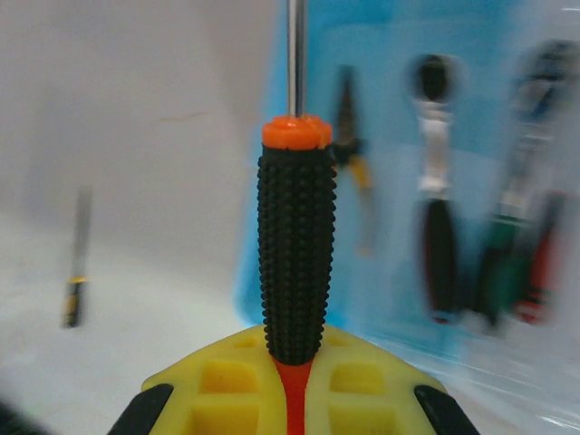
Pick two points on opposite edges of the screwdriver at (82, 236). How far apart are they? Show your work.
True span ≈ 17.4 cm
Edges: (72, 326), (88, 188)
Span in pixels = √((88 − 72)² + (326 − 188)²) = 139 px
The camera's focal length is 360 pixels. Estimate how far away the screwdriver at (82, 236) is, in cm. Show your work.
Distance from the camera = focal length × true span ÷ span in pixels = 360 × 17.4 ÷ 139 = 45.1 cm
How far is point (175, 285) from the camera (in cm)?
37.8
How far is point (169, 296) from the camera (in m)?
0.381
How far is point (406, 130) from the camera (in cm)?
28.5
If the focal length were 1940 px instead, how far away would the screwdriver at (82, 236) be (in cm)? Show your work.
Distance from the camera = focal length × true span ÷ span in pixels = 1940 × 17.4 ÷ 139 = 242.8 cm
